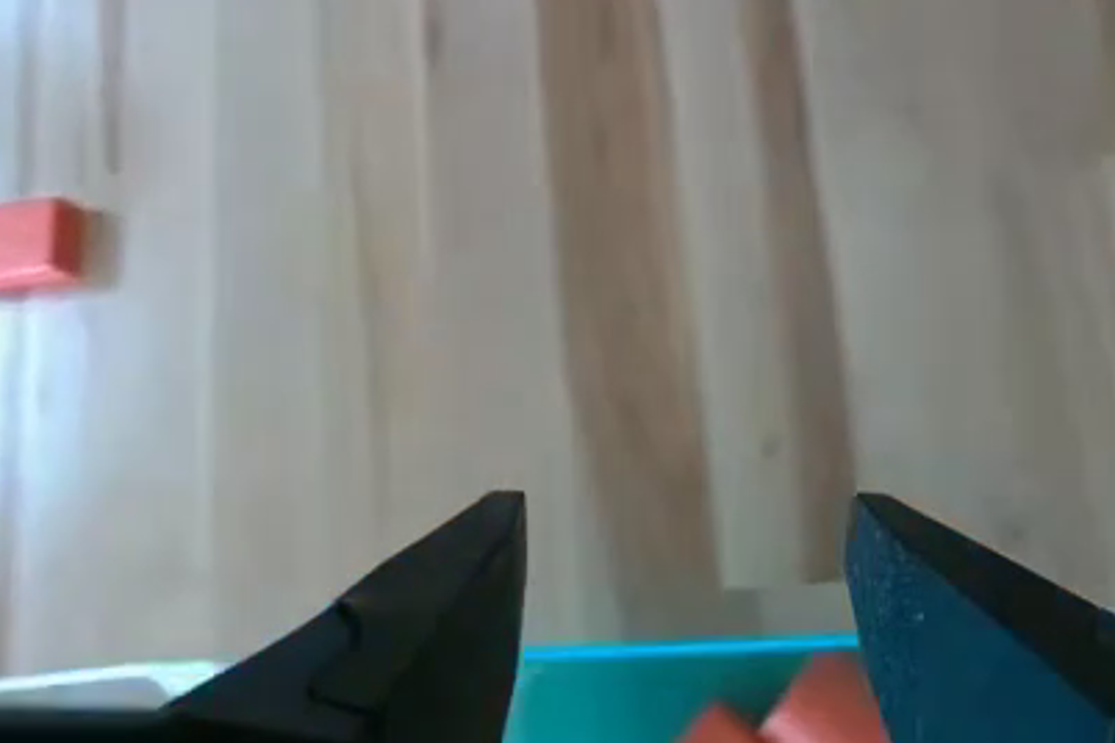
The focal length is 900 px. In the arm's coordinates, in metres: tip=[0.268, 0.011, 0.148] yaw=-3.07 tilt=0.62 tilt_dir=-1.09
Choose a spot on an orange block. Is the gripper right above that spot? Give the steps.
Orange block: at (6, 245)
Spot straight below the gripper: (808, 561)
Offset right in the picture ≈ -0.299 m
Offset up in the picture ≈ 0.123 m
Picture right, in the arm's axes = (cos(yaw), sin(yaw)) = (cos(-3.07), sin(-3.07)) = (-0.997, -0.072)
Picture up, in the arm's axes = (-sin(yaw), cos(yaw)) = (0.072, -0.997)
Move = offset right * picture right + offset up * picture up = -0.299 * (-0.997, -0.072) + 0.123 * (0.072, -0.997) = (0.307, -0.101) m
New position = tip + move = (0.268, 0.011) + (0.307, -0.101) = (0.575, -0.090) m
Length of the move = sqrt(0.307^2 + (-0.101)^2) = 0.323 m
Lined up (within 0.02 m)? 0.323 >= 0.02, so no
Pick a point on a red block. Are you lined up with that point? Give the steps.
Red block: at (825, 733)
Spot straight below the gripper: (808, 561)
Offset right in the picture ≈ 0.005 m
Offset up in the picture ≈ -0.043 m
Picture right, in the arm's axes = (cos(yaw), sin(yaw)) = (cos(-3.07), sin(-3.07)) = (-0.997, -0.072)
Picture up, in the arm's axes = (-sin(yaw), cos(yaw)) = (0.072, -0.997)
Move = offset right * picture right + offset up * picture up = 0.005 * (-0.997, -0.072) + (-0.043) * (0.072, -0.997) = (-0.008, 0.043) m
New position = tip + move = (0.268, 0.011) + (-0.008, 0.043) = (0.260, 0.054) m
Length of the move = sqrt((-0.008)^2 + 0.043^2) = 0.044 m
Lined up (within 0.02 m)? 0.044 >= 0.02, so no
